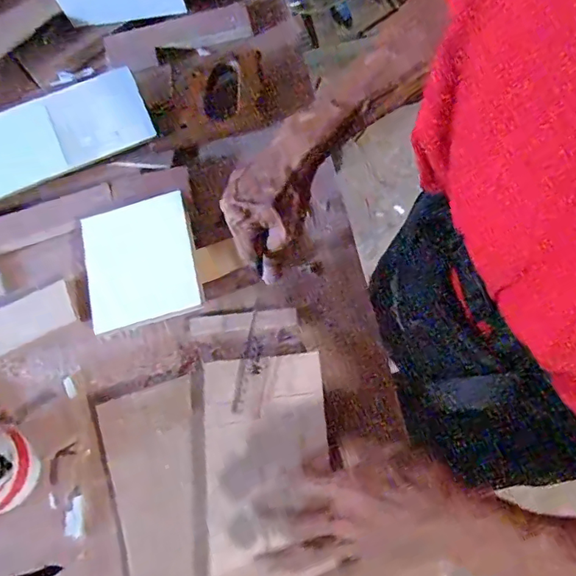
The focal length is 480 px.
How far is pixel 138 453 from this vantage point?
471 millimetres

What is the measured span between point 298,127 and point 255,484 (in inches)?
12.25

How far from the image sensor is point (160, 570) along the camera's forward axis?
44.7 centimetres

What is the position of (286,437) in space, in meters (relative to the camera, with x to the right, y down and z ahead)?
(0.001, 0.131, 0.436)

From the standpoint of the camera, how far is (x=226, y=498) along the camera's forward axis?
433mm

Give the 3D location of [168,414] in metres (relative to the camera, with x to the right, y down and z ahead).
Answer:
(-0.111, 0.119, 0.474)

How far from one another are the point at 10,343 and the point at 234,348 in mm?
239

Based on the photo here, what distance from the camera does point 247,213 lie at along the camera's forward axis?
1.425ft

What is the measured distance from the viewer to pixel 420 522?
0.335 metres

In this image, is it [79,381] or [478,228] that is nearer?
[478,228]

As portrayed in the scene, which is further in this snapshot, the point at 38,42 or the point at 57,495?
the point at 38,42

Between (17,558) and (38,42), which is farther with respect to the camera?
(38,42)

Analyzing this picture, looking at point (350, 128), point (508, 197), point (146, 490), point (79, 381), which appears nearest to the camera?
point (508, 197)

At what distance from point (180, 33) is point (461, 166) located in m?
0.447

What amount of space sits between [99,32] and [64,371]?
0.429m

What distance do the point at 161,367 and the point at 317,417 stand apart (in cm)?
17.5

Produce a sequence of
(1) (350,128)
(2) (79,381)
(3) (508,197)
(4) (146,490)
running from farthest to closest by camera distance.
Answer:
(2) (79,381)
(4) (146,490)
(1) (350,128)
(3) (508,197)

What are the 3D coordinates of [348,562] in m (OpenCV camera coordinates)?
(0.047, 0.206, 0.373)

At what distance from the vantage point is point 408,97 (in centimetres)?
40.1

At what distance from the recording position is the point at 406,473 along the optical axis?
359 millimetres

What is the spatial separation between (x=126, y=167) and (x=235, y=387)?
0.292m

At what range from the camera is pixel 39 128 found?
0.606 m

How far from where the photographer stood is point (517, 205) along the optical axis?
319mm
